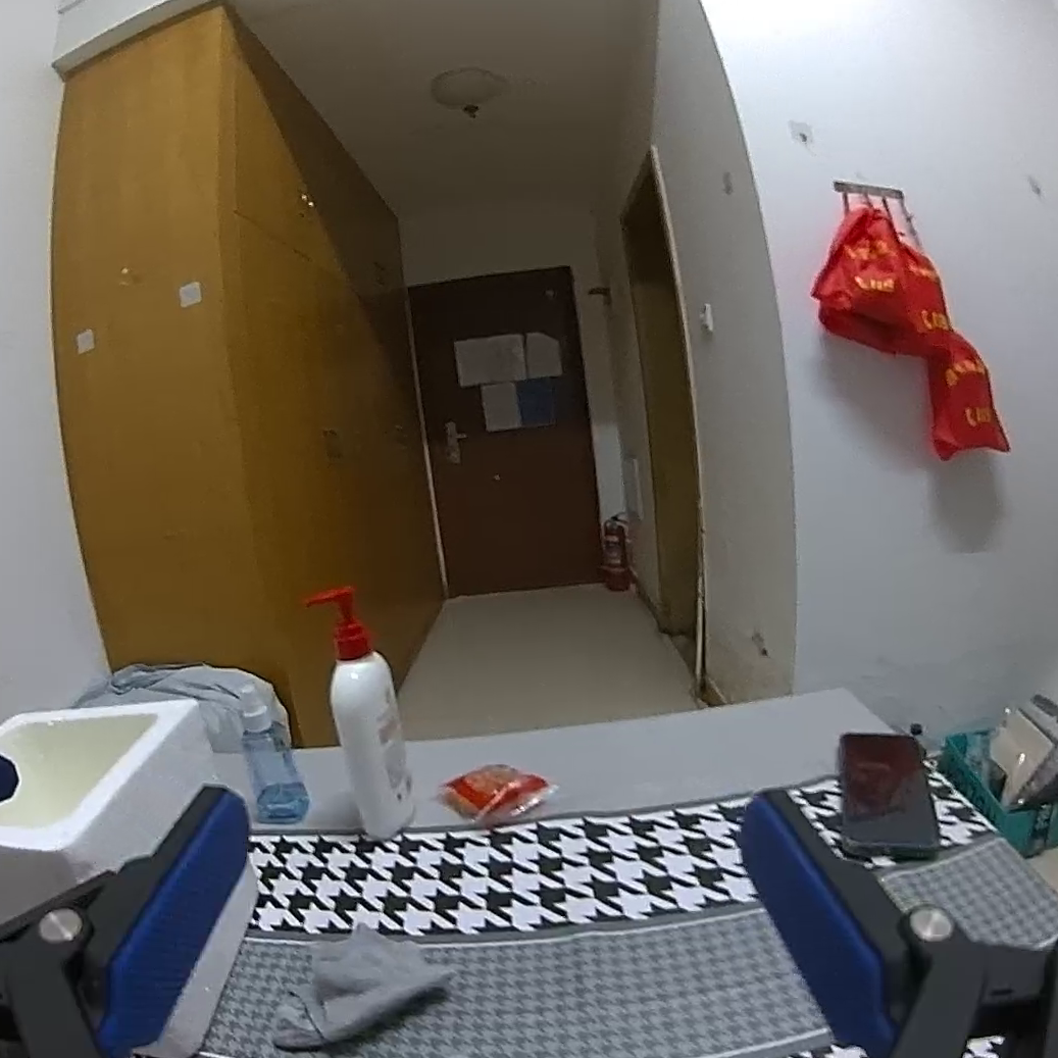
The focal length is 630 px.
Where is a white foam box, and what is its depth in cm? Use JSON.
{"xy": [109, 776], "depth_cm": 27.9}
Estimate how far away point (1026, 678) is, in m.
1.325
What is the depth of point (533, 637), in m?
3.228
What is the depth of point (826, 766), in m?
0.474
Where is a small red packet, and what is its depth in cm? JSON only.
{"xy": [489, 795], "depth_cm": 48.4}
